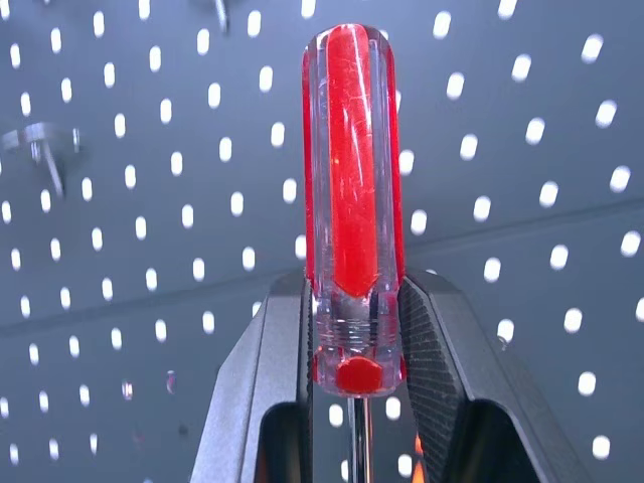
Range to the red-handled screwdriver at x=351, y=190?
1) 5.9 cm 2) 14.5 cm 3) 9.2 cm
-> 3
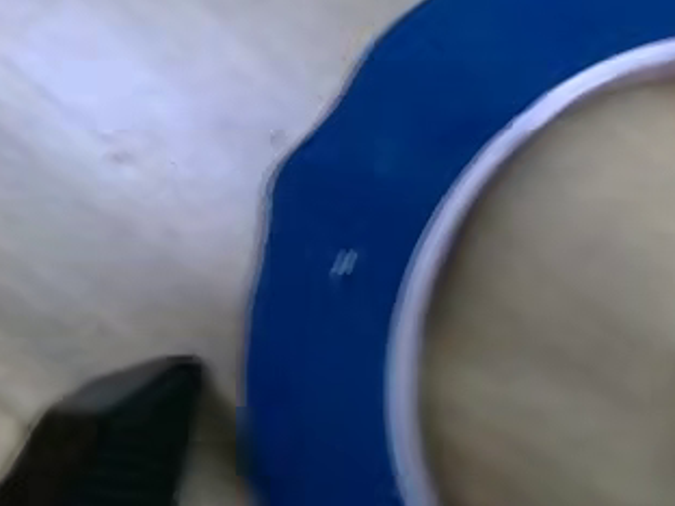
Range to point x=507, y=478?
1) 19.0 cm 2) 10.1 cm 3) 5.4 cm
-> 2
